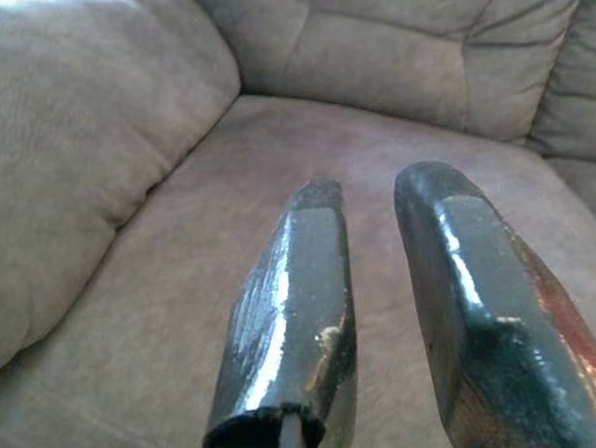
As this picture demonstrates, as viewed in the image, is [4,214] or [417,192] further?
[4,214]

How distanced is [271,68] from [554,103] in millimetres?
421

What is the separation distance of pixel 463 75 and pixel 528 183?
18.9cm

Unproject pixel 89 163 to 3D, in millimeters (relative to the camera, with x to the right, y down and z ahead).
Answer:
(-153, -45, 345)

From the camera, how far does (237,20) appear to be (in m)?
0.622

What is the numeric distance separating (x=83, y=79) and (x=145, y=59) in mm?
100

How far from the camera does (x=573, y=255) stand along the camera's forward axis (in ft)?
1.451

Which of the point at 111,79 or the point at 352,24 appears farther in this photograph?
the point at 352,24

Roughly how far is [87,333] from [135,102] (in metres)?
0.208

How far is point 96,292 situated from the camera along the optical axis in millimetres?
341

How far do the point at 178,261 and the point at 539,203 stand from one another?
398 mm

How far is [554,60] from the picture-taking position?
649 millimetres

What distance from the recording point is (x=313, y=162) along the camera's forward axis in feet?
1.619

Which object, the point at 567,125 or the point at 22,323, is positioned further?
the point at 567,125

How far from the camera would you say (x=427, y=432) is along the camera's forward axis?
1.015 feet

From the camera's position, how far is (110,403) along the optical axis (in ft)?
1.013

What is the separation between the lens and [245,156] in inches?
19.34

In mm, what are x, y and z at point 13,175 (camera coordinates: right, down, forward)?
(-177, -30, 292)

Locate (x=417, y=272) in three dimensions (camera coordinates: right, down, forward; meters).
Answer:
(0.021, 0.008, 0.082)

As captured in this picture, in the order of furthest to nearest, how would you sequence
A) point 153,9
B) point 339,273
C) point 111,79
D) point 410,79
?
point 410,79, point 153,9, point 111,79, point 339,273

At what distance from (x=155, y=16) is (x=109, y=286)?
0.342 meters

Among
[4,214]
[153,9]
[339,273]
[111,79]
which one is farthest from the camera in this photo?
[153,9]

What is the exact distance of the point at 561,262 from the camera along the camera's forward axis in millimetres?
427
